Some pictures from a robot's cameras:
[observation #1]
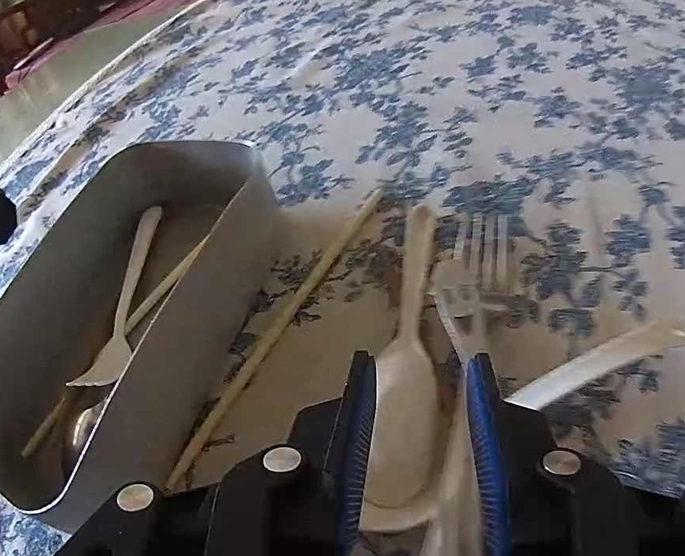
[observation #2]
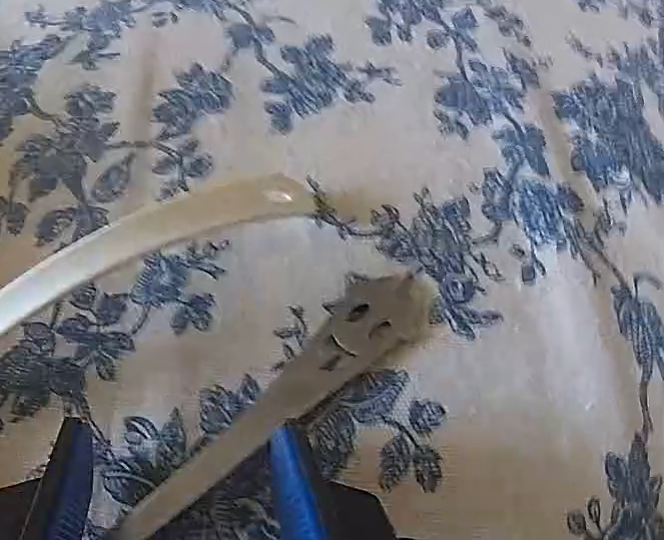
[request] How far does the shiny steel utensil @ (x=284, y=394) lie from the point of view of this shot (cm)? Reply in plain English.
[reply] Depth: 13.9 centimeters.
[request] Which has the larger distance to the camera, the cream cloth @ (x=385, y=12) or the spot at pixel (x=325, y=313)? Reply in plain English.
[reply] Farther: the cream cloth @ (x=385, y=12)
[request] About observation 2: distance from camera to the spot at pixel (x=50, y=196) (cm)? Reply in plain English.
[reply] Estimated at 16.5 centimeters.
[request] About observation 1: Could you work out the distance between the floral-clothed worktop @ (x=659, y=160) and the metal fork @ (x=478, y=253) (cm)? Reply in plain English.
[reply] Just about 14.2 centimeters.
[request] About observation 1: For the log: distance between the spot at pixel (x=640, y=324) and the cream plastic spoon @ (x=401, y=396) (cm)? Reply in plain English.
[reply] Roughly 11.4 centimeters.
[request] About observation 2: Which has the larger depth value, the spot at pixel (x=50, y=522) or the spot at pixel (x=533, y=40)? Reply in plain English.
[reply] That would be the spot at pixel (x=533, y=40).
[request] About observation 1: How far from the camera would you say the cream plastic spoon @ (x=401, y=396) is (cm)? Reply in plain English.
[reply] About 17.9 centimeters.
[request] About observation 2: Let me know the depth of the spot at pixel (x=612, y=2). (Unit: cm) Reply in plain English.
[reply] Approximately 27.6 centimeters.
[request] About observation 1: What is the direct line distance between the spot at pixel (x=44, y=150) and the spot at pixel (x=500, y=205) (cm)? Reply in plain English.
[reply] Approximately 49.2 centimeters.
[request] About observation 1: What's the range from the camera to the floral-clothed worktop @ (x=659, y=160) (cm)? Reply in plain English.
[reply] Around 25.0 centimeters.
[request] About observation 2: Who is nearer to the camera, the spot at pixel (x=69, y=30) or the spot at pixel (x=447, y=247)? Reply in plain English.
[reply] The spot at pixel (x=447, y=247), I think.
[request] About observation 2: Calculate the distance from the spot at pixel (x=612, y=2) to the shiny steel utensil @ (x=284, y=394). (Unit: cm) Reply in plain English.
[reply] Around 26.9 centimeters, point to point.
